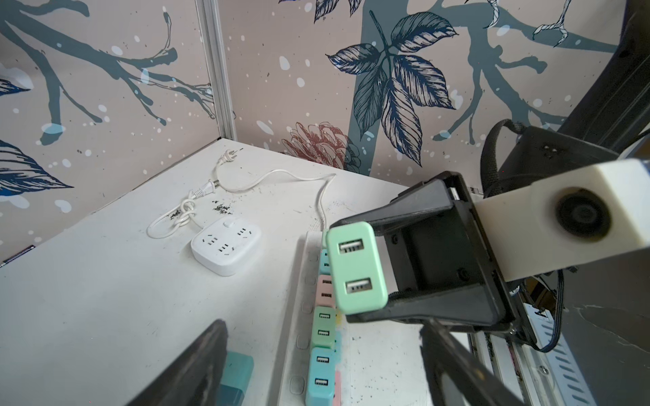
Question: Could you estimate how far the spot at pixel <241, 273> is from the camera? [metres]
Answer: 0.386 m

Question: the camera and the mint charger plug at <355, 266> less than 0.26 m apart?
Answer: yes

